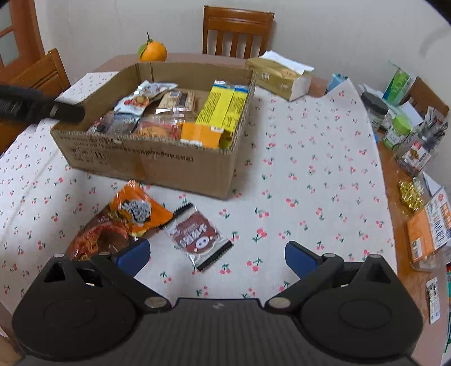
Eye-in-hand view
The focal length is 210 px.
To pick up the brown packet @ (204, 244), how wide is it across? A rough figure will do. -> 4 centimetres
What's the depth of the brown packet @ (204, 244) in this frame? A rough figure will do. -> 21 centimetres
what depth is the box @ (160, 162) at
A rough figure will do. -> 21 centimetres
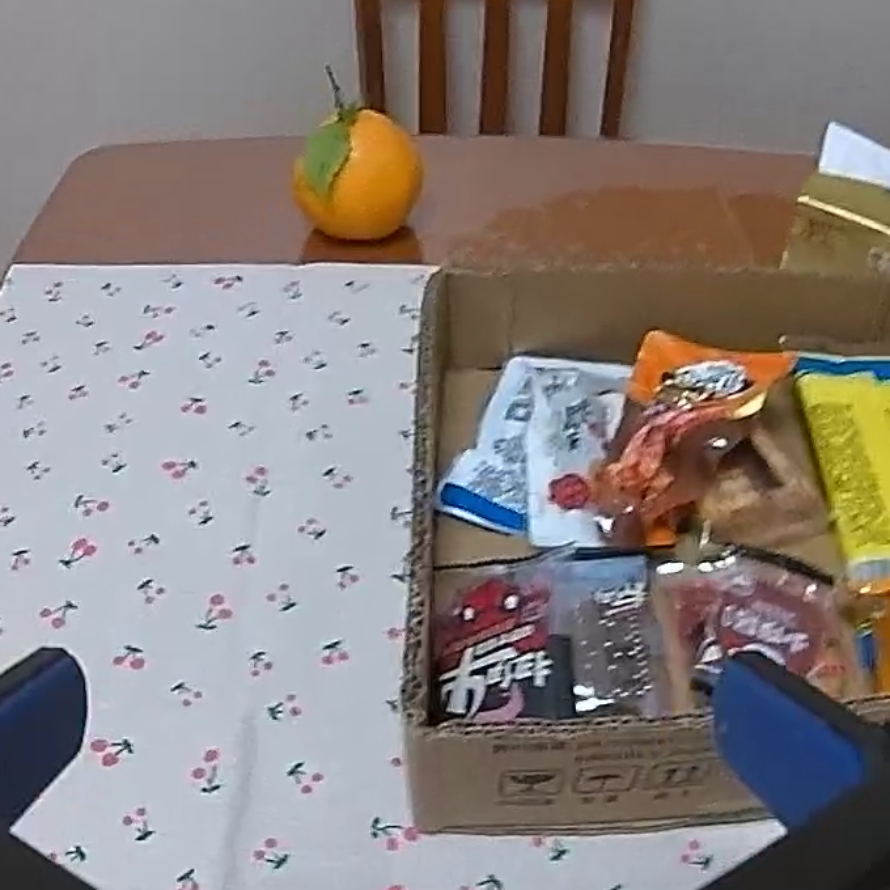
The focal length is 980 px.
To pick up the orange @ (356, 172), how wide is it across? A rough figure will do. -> 7 centimetres
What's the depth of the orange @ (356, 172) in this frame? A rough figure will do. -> 56 centimetres
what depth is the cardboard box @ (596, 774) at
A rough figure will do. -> 29 centimetres
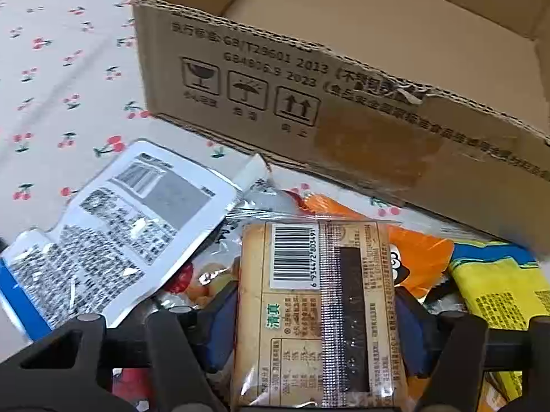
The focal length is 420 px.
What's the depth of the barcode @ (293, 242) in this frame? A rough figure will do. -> 14 centimetres
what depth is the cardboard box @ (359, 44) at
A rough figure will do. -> 28 centimetres
